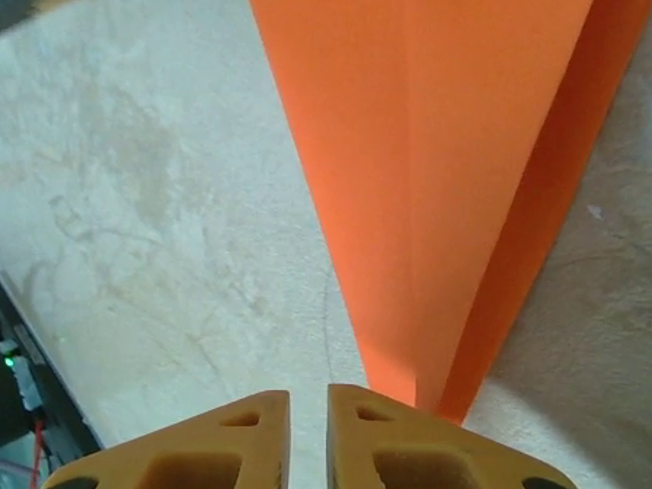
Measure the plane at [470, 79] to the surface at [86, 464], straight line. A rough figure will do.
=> Approx. 3 inches
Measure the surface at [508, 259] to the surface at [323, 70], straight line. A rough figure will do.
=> Approx. 2 inches
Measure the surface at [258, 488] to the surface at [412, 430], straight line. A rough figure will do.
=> Approx. 1 inch
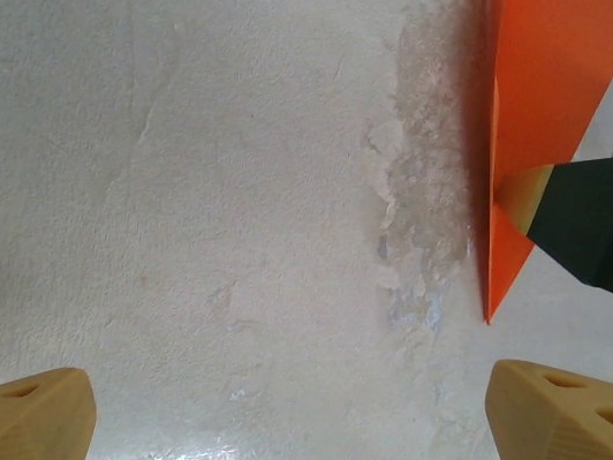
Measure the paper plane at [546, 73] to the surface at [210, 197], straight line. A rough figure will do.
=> Approx. 7 inches
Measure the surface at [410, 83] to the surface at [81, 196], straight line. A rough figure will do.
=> Approx. 6 inches
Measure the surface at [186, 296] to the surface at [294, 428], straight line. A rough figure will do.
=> Approx. 3 inches
